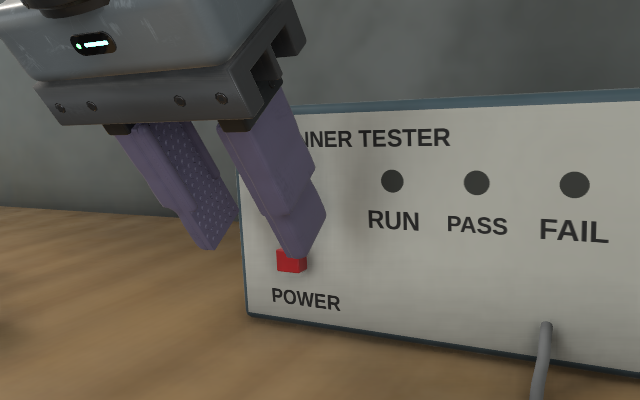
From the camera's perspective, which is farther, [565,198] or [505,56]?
[505,56]

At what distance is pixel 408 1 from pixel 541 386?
1.228ft

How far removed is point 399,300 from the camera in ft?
0.95

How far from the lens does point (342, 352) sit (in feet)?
0.94

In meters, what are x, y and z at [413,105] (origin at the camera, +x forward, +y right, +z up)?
(0.270, 0.043, 0.043)

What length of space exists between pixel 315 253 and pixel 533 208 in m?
0.11

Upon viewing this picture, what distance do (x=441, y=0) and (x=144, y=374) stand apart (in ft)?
1.25

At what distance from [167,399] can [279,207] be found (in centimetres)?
9.5

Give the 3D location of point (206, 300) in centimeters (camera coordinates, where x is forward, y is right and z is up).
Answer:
(37.6, -7.2, -6.4)

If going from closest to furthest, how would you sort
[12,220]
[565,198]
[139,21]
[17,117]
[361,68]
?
1. [139,21]
2. [565,198]
3. [361,68]
4. [12,220]
5. [17,117]

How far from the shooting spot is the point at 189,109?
20.2 centimetres

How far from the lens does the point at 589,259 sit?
0.24 metres

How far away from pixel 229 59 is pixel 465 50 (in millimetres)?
353

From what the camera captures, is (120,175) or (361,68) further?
(120,175)

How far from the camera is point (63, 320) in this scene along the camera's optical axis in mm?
352

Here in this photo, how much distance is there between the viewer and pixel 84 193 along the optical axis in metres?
0.75

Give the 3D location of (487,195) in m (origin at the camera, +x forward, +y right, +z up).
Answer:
(0.260, 0.074, 0.002)

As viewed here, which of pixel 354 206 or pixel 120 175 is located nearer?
pixel 354 206

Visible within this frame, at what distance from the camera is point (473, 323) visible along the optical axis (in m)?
0.27

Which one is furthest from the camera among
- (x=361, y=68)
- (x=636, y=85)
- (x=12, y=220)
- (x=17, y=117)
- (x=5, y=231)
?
(x=17, y=117)

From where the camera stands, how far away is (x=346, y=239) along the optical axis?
298mm

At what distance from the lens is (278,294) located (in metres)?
0.32

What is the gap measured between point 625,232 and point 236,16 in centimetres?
17.2
